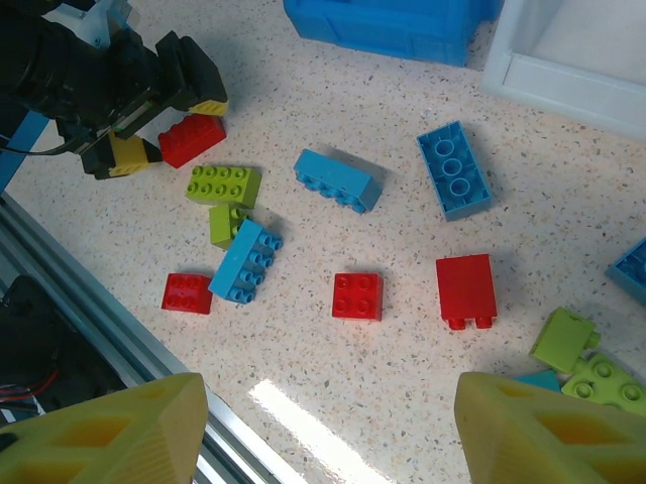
**Splitting the photo into two halves along a vertical line through the gripper, is the red lego at (465, 281) found in the left or right part?**
Right.

**Should a rope on the lime green brick at (568, 333) be pulled rightwards to centre it in the frame?**
No.

**Cropping slivers off the image's upper edge, which object is lost sooner, the red lego at (465, 281) or the blue lego at (324, 175)?**
The blue lego.

**After trading the spots of the red lego at (465, 281) and the lime green brick at (568, 333), which way would the lime green brick at (568, 333) have moved in the picture, right or left?**
Left.

